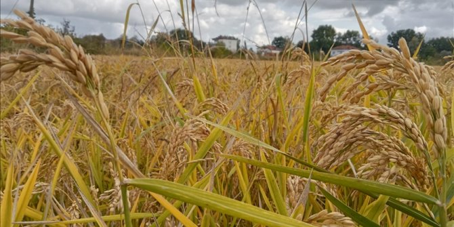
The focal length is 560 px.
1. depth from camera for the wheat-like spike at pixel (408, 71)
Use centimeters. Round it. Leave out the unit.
35
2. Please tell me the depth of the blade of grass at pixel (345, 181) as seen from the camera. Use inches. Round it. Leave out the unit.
15
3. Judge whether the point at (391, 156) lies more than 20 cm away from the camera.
Yes.
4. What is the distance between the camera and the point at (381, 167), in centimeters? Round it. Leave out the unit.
41
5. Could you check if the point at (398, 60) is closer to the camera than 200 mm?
No.
